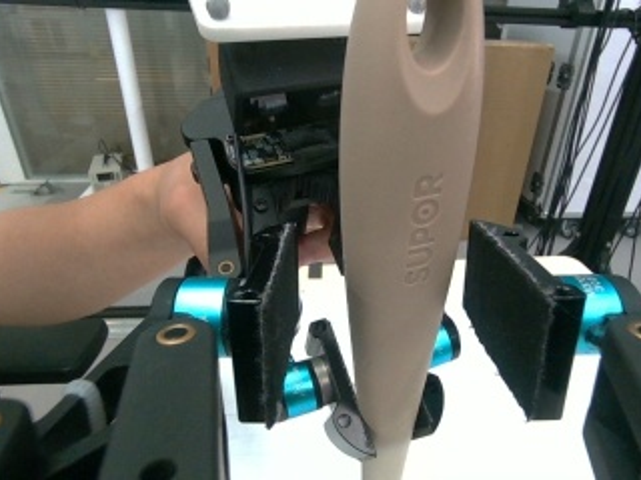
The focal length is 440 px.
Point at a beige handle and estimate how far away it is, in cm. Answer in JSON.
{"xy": [413, 89], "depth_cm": 6.7}
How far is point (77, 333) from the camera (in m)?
0.48
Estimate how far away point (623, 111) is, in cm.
122.0
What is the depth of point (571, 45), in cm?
181.1
